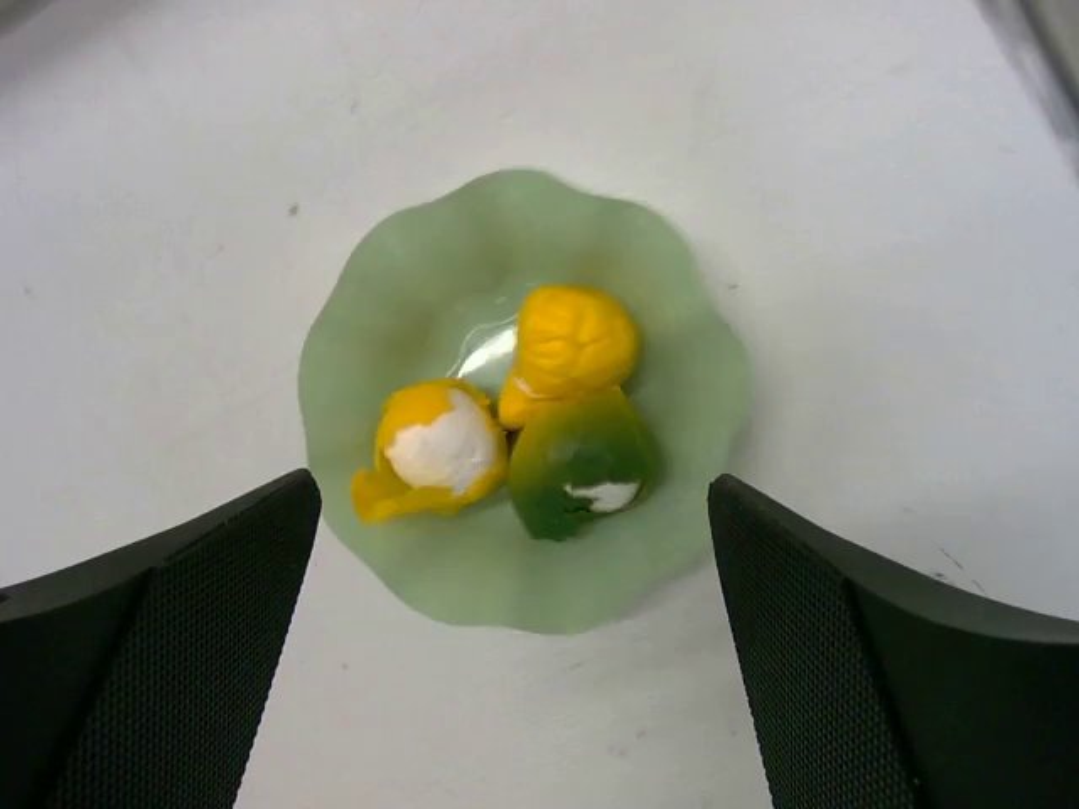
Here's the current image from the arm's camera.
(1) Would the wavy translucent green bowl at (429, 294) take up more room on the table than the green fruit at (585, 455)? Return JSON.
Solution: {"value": "yes"}
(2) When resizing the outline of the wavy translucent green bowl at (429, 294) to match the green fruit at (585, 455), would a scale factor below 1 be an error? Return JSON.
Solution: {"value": "no"}
